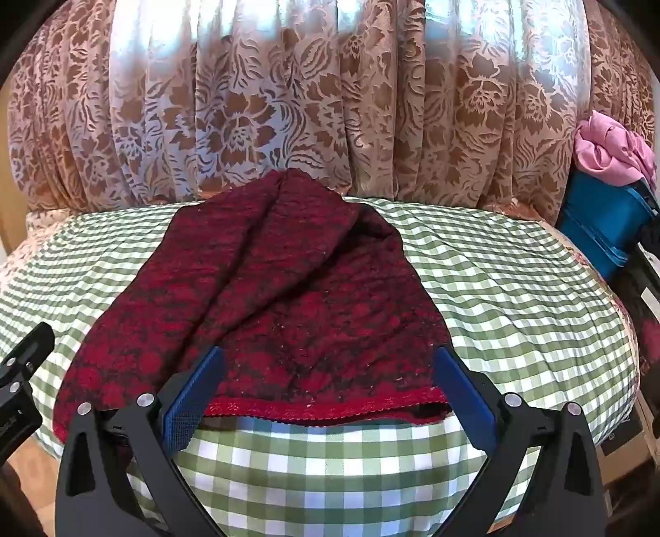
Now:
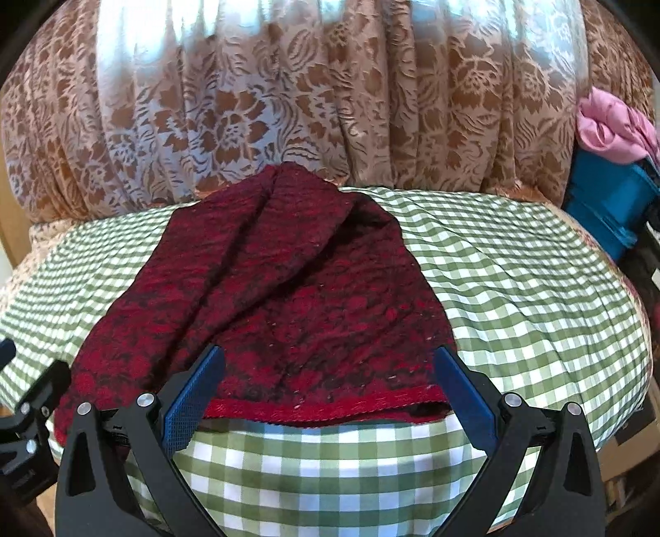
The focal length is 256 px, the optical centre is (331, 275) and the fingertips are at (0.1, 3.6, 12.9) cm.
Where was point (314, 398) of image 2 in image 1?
[325, 398]
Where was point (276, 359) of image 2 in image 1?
[286, 360]
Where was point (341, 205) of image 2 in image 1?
[346, 215]
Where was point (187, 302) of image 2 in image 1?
[198, 301]
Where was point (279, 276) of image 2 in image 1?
[287, 281]
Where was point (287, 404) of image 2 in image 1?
[299, 403]
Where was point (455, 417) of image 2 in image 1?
[454, 418]
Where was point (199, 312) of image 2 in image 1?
[210, 311]
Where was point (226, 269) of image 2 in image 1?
[235, 270]
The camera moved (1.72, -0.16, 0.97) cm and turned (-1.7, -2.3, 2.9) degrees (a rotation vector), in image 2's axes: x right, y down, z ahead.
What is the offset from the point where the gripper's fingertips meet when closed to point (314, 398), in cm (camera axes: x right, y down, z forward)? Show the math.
Match in image 1: (325, 398)
Lens distortion: small
Without the rotation = (325, 398) rotated by (1.7, 2.3, -2.9) degrees = (341, 389)
Disparity in x = 341 − 314 = 27 px
Pixels from centre = 341 − 331 = 10 px
Depth = (focal length × move right − pixels from centre × move ahead) ÷ disparity = (256 × 1.72 − 10 × 0.97) ÷ 27 = (440.32 − 9.7) ÷ 27 = 430.62 ÷ 27 = 15.9 cm
Right of the camera ≈ -1.1 cm
Down from the camera ≈ 8.3 cm
Offset = (right, down, depth) − fingertips = (-1.1, 8.3, 15.9) − (0.1, 3.6, 12.9) = (-1.2, 4.7, 3.0) cm
Between the fingers? no
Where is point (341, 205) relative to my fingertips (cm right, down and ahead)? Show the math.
Match in image 1: (346, 215)
Lens distortion: small
Without the rotation = (346, 215) rotated by (1.7, 2.3, -2.9) degrees = (353, 206)
Disparity in x = 353 − 341 = 12 px
Pixels from centre = 353 − 331 = 22 px
Depth = (focal length × move right − pixels from centre × move ahead) ÷ disparity = (256 × 1.72 − 22 × 0.97) ÷ 12 = (440.32 − 21.34) ÷ 12 = 418.98 ÷ 12 = 34.9 cm
Right of the camera ≈ 1.4 cm
Down from the camera ≈ -9.8 cm
Offset = (right, down, depth) − fingertips = (1.4, -9.8, 34.9) − (0.1, 3.6, 12.9) = (1.3, -13.4, 22.0) cm
Between the fingers? no
